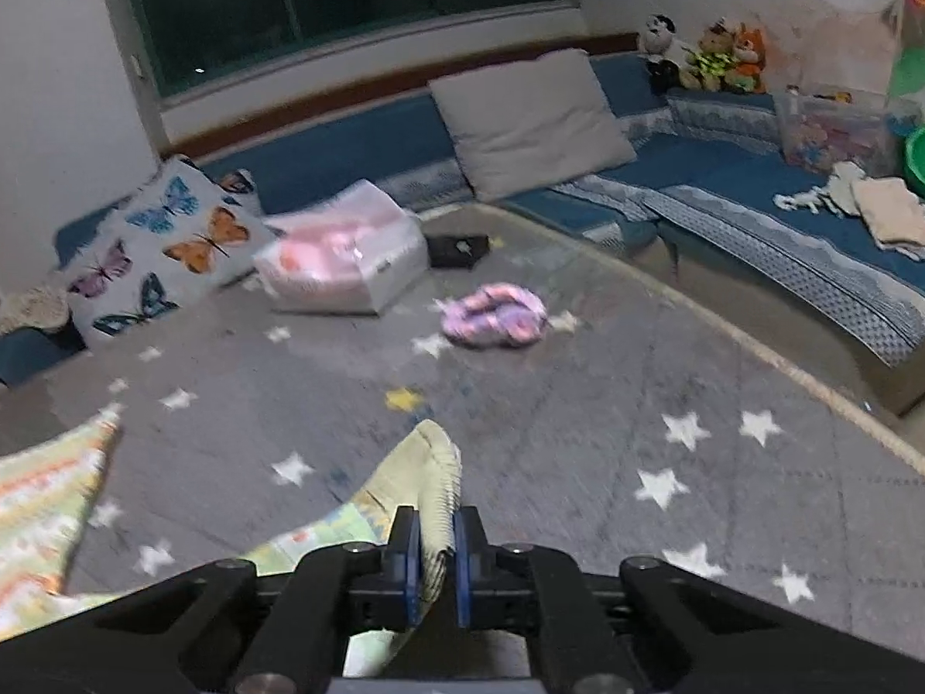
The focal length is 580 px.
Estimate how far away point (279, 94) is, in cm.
211.4
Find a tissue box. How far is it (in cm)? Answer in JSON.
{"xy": [346, 256], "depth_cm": 42.0}
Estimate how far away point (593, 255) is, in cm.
43.0
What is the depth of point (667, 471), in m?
0.232
